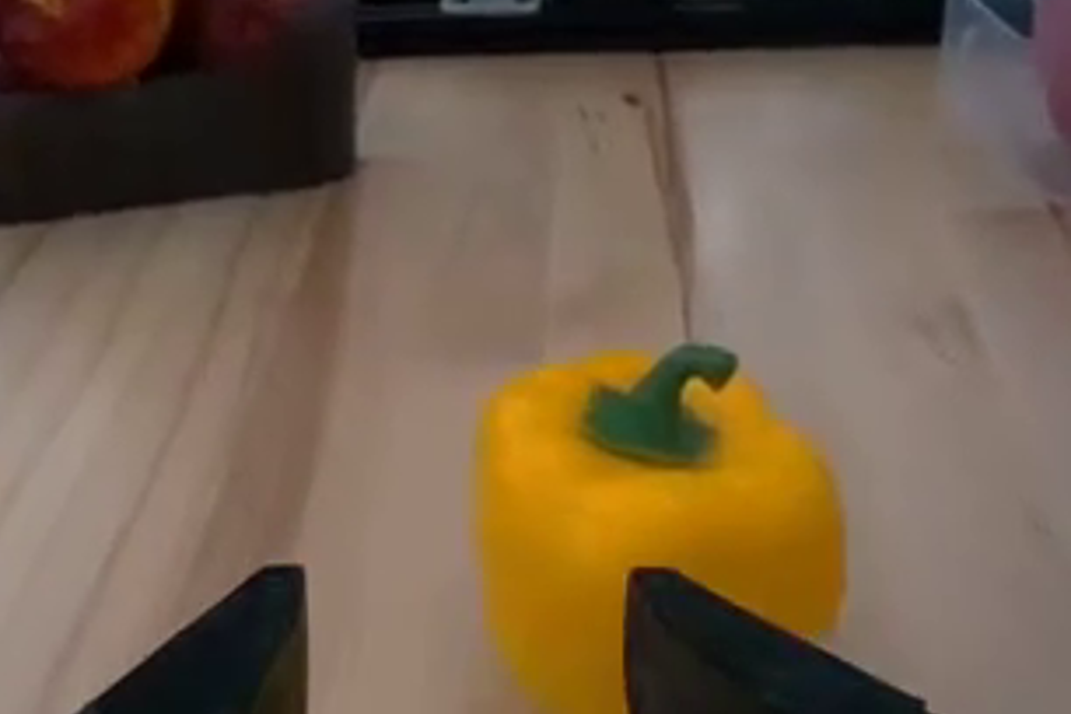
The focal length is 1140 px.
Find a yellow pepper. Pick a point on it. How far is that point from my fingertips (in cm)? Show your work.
Where the fingertips would meet: pixel (483, 629), depth ≈ 11.0 cm
Yellow pepper: pixel (645, 470), depth ≈ 21.9 cm
Ahead = object depth − fingertip depth = 21.9 − 11.0 = 10.9 cm
Right of the fingertips ≈ 4.1 cm
Down from the fingertips ≈ -1.1 cm
Distance = √(ahead² + right² + down²) = √(10.9² + 4.1² + (-1.1)²) = 11.7 cm
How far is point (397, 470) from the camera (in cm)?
33.7
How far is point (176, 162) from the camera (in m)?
0.47
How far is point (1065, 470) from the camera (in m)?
0.31
